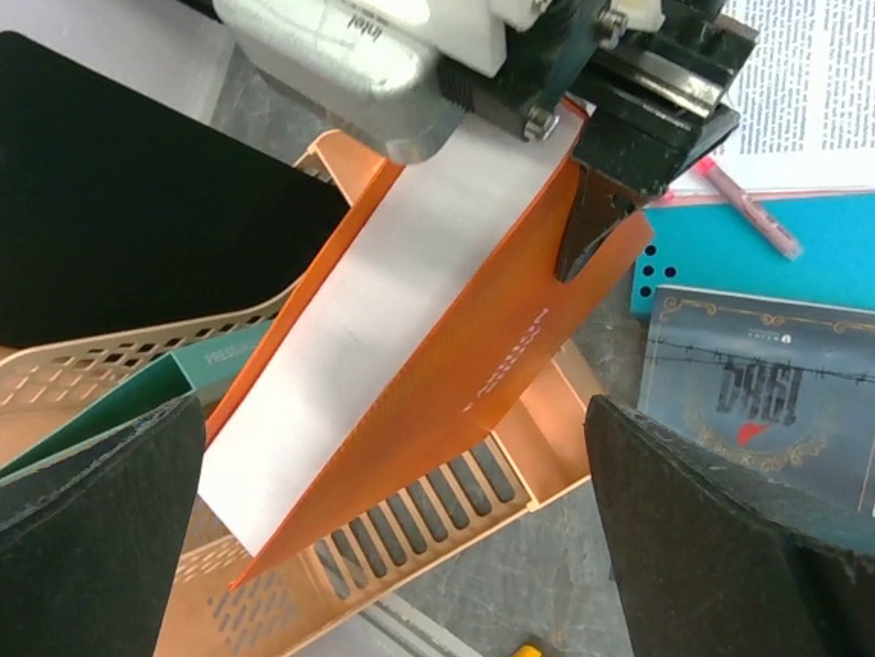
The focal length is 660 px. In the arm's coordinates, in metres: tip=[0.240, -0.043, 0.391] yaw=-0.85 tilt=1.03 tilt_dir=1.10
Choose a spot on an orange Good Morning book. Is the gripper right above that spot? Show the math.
Orange Good Morning book: at (430, 314)
Going straight down, the gripper lands at: (663, 374)
Offset right in the image ≈ -0.009 m
Offset up in the image ≈ 0.024 m
Image right, in the arm's axes = (cos(yaw), sin(yaw)) = (cos(-0.85), sin(-0.85)) = (0.660, -0.751)
Image up, in the arm's axes = (-sin(yaw), cos(yaw)) = (0.751, 0.660)
Move = offset right · image right + offset up · image up = -0.009 · (0.660, -0.751) + 0.024 · (0.751, 0.660) = (0.012, 0.023) m
New position = tip + move = (0.240, -0.043) + (0.012, 0.023) = (0.252, -0.020) m
Distance to move = √(0.012² + 0.023²) = 0.026 m
Lined up (within 0.02 m)? 0.026 ≥ 0.02, so no
